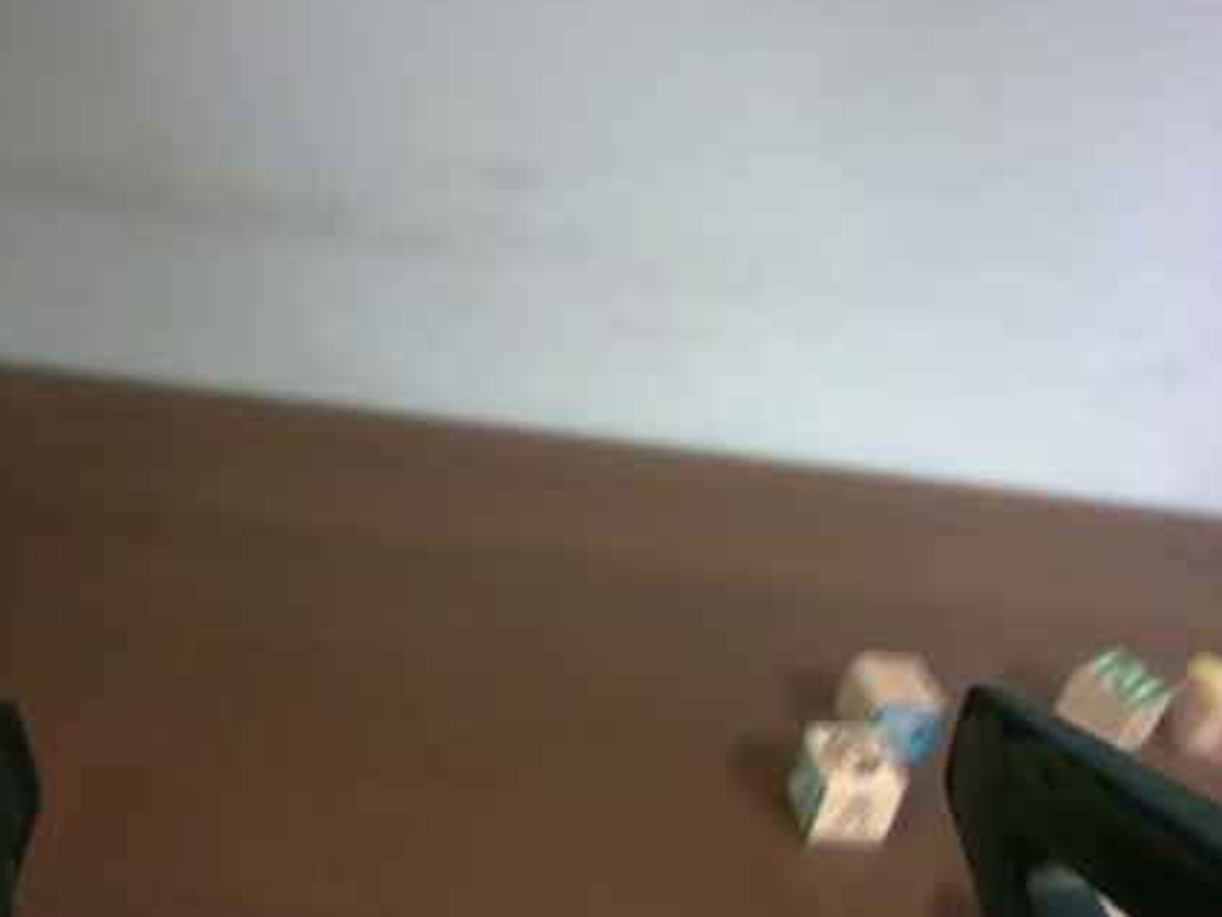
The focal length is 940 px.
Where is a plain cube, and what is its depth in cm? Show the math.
Pixel: (845, 780)
Edges: (848, 725), (848, 843)
Span in pixels = 843 - 725 = 118 px
Actual span ≈ 4.4 cm
Depth = focal length × actual span / span in pixels = 940 × 4.4 / 118 = 35.1 cm
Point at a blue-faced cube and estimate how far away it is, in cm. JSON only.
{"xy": [889, 696], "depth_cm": 39.2}
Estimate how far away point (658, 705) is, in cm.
41.7
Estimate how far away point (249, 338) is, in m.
0.643
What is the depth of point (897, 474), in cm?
65.9
